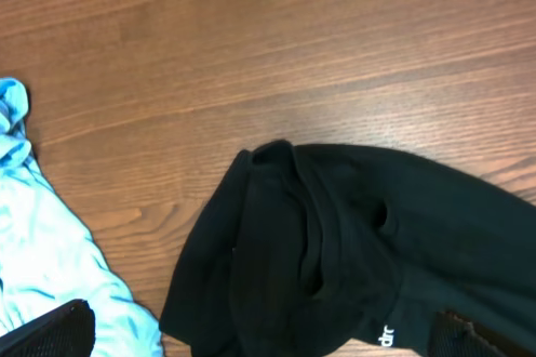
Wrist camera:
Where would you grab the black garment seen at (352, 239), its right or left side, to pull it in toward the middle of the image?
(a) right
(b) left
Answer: (b) left
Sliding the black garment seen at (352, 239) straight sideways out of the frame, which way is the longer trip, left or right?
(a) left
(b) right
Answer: (a) left
